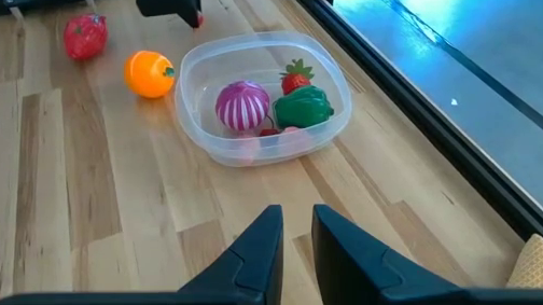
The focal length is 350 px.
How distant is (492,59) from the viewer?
6.582 feet

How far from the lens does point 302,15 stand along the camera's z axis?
21.27 inches

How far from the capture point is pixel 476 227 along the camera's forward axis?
1.005ft

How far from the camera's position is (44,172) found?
0.345 m

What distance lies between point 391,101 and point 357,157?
9.9 cm

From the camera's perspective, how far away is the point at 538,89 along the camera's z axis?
1833 mm

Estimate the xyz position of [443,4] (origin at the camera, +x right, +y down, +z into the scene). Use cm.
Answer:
(116.6, -100.2, 239.9)

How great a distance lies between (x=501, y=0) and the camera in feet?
7.971

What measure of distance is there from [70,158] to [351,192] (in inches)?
11.20

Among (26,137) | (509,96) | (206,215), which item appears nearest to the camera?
(206,215)

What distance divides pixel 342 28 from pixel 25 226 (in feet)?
1.430

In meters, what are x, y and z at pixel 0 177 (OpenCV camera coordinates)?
(-0.267, 0.024, 0.341)

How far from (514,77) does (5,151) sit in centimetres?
225.7

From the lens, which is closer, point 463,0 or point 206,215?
point 206,215

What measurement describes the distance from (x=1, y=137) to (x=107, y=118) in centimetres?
11.0

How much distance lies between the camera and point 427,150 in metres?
0.365

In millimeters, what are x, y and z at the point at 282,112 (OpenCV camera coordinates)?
(12, -40, 359)

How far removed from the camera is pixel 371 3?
241.7cm

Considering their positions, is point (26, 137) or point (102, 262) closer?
point (102, 262)

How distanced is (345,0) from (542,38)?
122.8cm

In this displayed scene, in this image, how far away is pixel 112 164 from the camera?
352mm

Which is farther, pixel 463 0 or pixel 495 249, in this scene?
pixel 463 0

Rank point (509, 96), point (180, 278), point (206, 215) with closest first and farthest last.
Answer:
point (180, 278)
point (206, 215)
point (509, 96)
